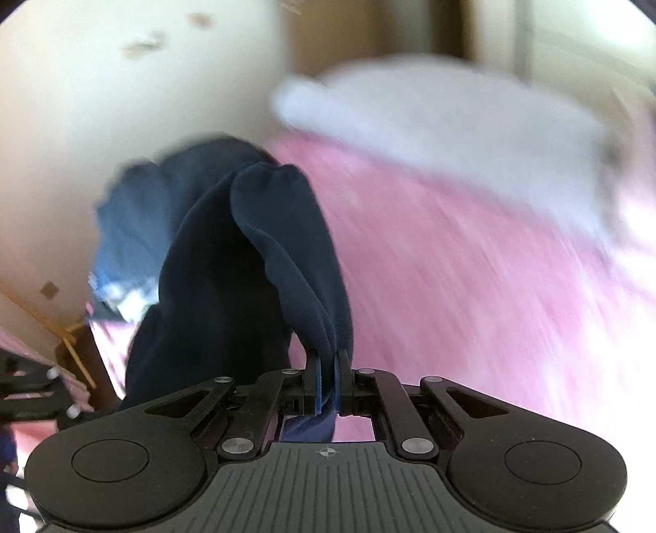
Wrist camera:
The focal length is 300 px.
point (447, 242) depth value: 60.8 cm.
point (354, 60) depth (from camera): 200.3 cm.
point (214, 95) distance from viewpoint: 151.2 cm.
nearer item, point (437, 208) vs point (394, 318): Point (394, 318).
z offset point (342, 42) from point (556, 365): 141.2 cm.
